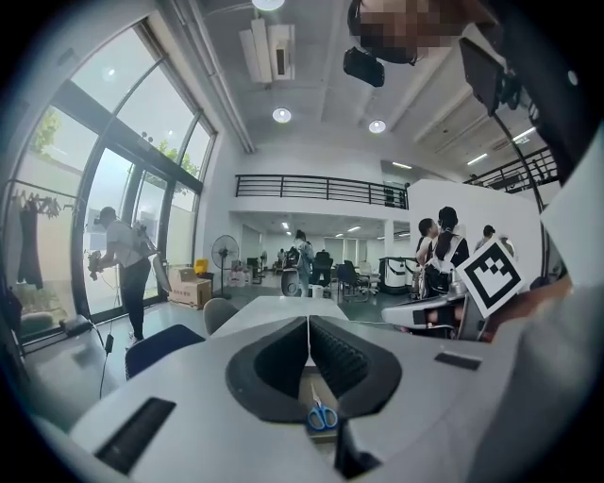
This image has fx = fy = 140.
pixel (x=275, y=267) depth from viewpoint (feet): 22.4
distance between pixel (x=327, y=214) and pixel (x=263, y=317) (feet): 12.3
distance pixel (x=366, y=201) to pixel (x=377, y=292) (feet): 9.6
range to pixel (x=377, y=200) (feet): 14.6
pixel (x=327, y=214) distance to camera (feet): 13.8
